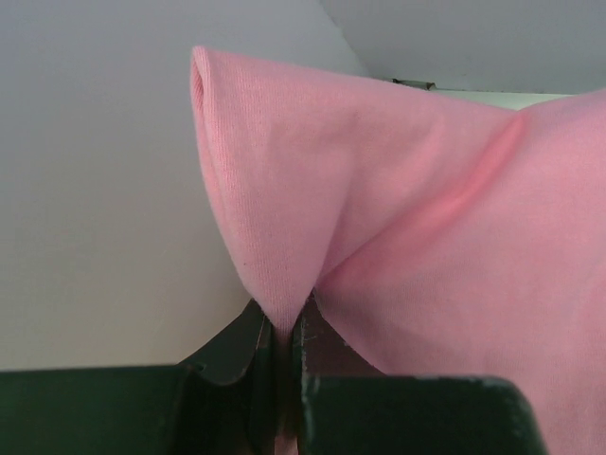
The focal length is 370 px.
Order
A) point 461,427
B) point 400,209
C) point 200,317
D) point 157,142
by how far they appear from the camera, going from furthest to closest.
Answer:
point 200,317, point 157,142, point 400,209, point 461,427

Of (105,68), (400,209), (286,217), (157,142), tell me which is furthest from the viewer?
(157,142)

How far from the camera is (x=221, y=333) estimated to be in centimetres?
9.3

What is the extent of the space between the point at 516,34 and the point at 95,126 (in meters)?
0.265

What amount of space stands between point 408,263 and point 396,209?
24 millimetres

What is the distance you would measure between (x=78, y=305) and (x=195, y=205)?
0.291 ft

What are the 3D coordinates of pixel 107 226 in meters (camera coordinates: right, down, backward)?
(-0.110, -0.002, -0.200)

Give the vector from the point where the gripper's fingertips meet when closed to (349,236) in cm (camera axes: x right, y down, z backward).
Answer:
(2.5, -2.2, -0.1)

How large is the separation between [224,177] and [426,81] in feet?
0.908

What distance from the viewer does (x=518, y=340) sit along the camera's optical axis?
0.526 feet

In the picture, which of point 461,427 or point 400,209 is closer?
point 461,427

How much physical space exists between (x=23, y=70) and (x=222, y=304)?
18.8 cm

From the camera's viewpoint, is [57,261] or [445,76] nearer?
[57,261]

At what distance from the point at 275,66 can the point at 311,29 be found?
180 millimetres

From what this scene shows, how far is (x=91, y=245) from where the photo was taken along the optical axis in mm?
196

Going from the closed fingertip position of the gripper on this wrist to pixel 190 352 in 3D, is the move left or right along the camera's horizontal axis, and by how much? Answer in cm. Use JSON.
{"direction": "left", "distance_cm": 1.8}

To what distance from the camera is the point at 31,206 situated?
17.0cm

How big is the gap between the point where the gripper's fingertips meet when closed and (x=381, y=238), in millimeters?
45

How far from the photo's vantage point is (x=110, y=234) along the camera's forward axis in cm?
20.2

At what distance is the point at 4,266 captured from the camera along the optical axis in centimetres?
16.7

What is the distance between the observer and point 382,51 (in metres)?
0.317

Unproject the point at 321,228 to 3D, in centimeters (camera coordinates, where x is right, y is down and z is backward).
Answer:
(0.5, -0.1, -13.8)

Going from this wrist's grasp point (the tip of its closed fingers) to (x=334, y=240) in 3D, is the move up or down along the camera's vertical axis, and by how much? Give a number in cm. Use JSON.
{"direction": "up", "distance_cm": 2.1}

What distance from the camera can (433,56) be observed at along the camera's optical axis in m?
0.296

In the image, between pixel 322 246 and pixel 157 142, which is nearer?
pixel 322 246

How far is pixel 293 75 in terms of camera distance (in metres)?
0.137

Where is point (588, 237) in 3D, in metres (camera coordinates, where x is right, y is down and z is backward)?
(0.124, 0.003, -0.163)
